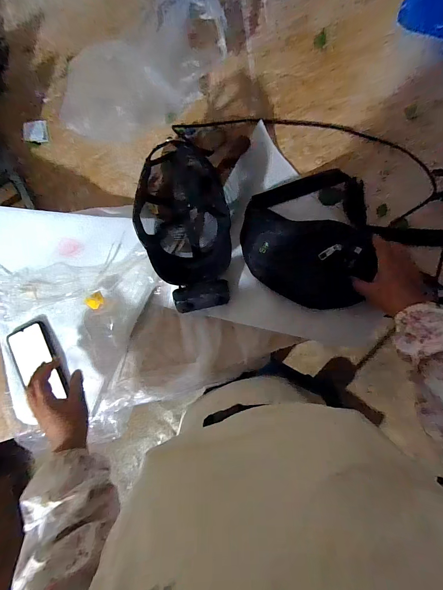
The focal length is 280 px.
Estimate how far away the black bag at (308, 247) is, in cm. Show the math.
Edge pixels: (324, 171), (324, 310)
Real span: about 25.5 cm
Span in pixels = 310 - 171 = 139 px
Distance from the camera = focal length * real span / span in pixels = 280 * 25.5 / 139 = 51.4 cm
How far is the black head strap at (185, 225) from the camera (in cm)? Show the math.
Edge pixels: (162, 142), (208, 308)
Real span: about 30.9 cm
Span in pixels = sqrt((208 - 162)^2 + (308 - 142)^2) = 172 px
Distance from the camera = focal length * real span / span in pixels = 280 * 30.9 / 172 = 50.3 cm
